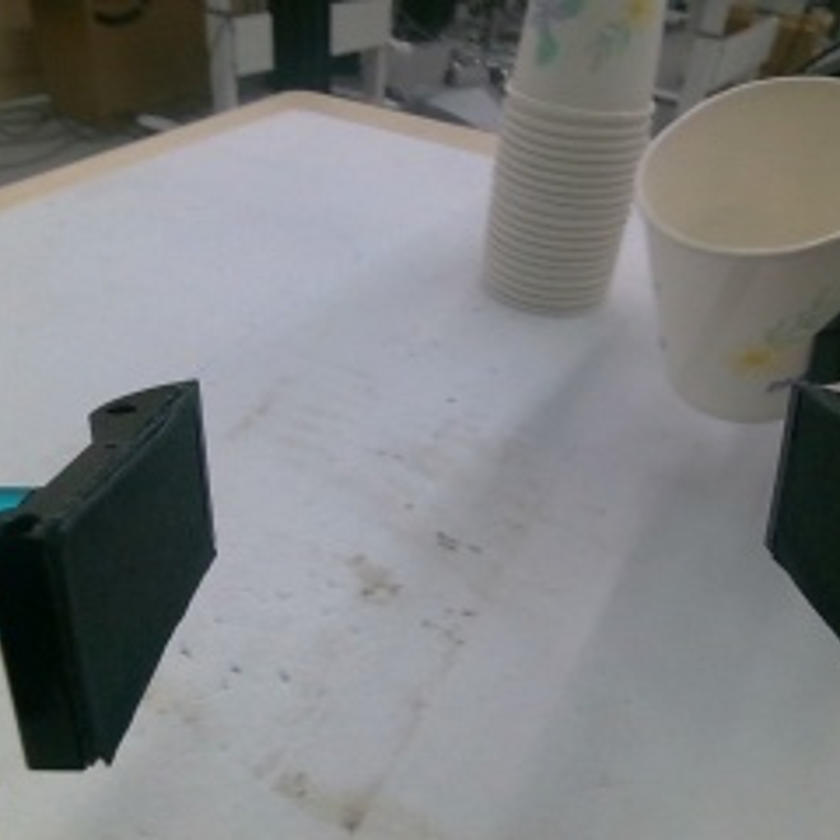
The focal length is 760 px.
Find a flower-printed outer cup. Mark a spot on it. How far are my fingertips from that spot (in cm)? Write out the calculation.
Where the fingertips would meet: pixel (488, 469), depth ≈ 11.4 cm
Flower-printed outer cup: pixel (589, 40), depth ≈ 32.1 cm
Ahead = object depth − fingertip depth = 32.1 − 11.4 = 20.7 cm
Right of the fingertips ≈ 6.1 cm
Down from the fingertips ≈ -16.9 cm
Distance = √(ahead² + right² + down²) = √(20.7² + 6.1² + (-16.9)²) = 27.4 cm
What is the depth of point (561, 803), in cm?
19.5
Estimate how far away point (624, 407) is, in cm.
33.7
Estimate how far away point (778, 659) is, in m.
0.236
